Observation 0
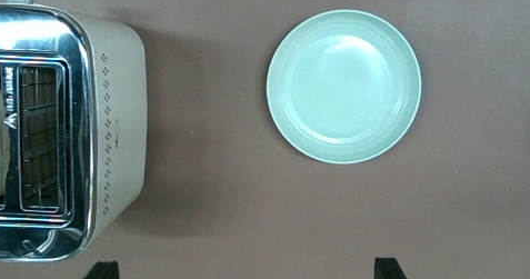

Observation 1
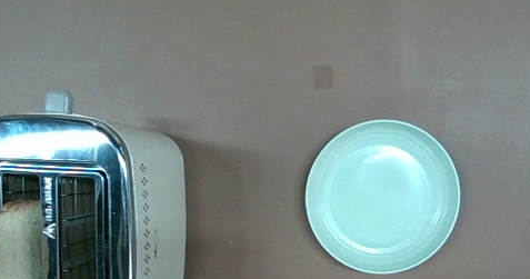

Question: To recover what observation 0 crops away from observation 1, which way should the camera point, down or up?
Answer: up

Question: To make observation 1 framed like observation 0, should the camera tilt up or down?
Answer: down

